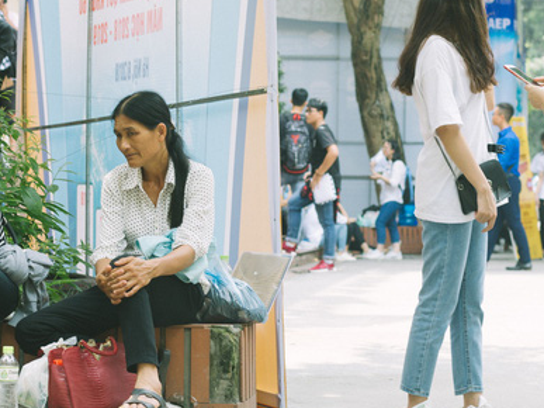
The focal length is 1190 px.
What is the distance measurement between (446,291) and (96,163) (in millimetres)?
3034

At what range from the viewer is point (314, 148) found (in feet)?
45.7

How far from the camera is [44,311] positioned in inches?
195

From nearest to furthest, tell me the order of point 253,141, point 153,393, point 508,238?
1. point 153,393
2. point 253,141
3. point 508,238

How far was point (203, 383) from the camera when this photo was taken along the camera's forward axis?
495 cm

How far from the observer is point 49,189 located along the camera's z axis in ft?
20.0

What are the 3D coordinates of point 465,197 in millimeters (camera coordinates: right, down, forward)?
(798, -27, 4952)

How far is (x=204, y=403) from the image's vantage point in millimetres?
4958

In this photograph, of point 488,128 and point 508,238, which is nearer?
point 488,128

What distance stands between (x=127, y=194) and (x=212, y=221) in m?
0.41

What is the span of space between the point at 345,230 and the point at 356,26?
4.67m

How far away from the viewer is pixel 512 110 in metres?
14.0

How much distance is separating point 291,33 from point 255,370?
18.6 m

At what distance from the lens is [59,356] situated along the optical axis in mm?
4761

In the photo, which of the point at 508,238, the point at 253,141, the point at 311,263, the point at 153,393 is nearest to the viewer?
the point at 153,393

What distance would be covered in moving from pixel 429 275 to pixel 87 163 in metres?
3.05

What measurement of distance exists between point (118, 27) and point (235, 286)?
2.64 m

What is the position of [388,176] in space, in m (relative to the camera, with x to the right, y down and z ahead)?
(1.70, -0.40, 17.49)

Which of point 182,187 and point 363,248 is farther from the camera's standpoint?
point 363,248

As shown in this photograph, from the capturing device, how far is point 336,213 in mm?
15967

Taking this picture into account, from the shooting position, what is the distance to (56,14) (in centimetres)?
788

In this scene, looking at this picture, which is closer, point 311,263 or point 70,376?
point 70,376

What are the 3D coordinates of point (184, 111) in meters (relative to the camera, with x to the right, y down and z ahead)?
(-0.46, -0.49, 6.33)
